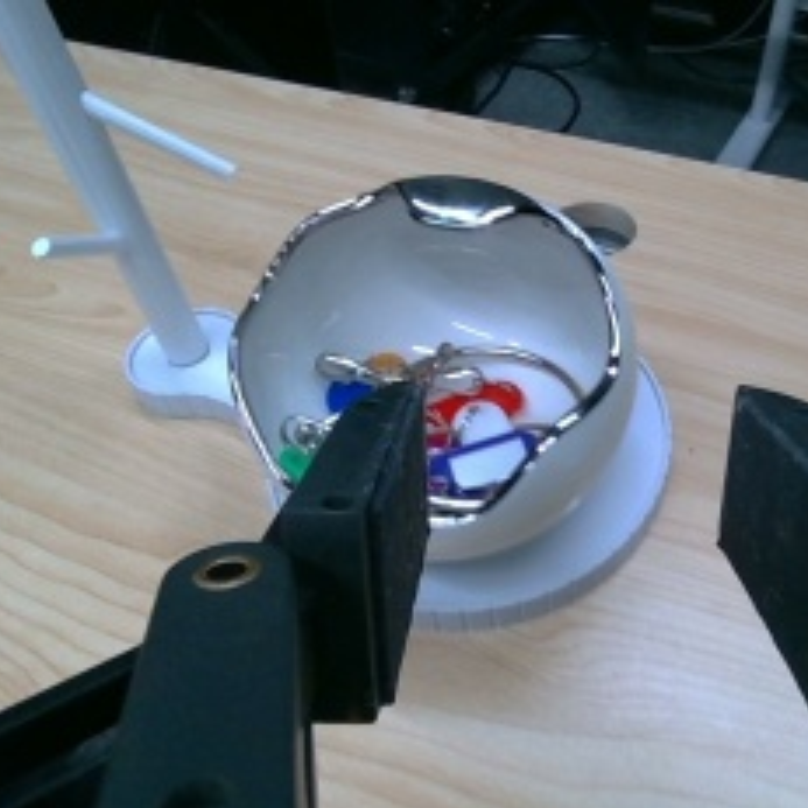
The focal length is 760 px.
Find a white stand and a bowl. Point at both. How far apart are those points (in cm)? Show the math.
White stand: at (180, 351), depth ≈ 34.7 cm
Bowl: at (438, 285), depth ≈ 31.1 cm
Offset in the image plane ≈ 12.5 cm
Depth offset = 34.7 - 31.1 = 3.6 cm
Straight-line distance = √(offset in the image plane² + depth offset²) = √(12.5² + 3.6²) = 13.0 cm
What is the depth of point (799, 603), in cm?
8.5
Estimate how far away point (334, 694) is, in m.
0.079
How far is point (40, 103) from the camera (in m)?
0.257
